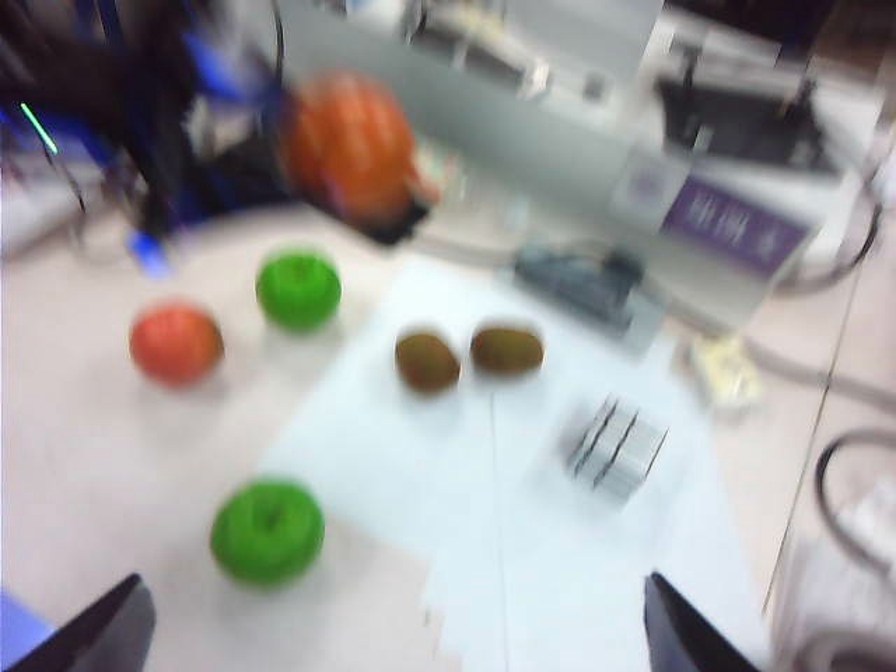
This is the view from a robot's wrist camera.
- width (the kiwi at pixel column 427, row 364): 2.0 in.
- distance from the kiwi at pixel column 427, row 364 to the apple at pixel column 269, row 525: 7.7 in.
- the apple at pixel column 269, row 525 vs the kiwi at pixel column 427, row 364 farther: The kiwi.
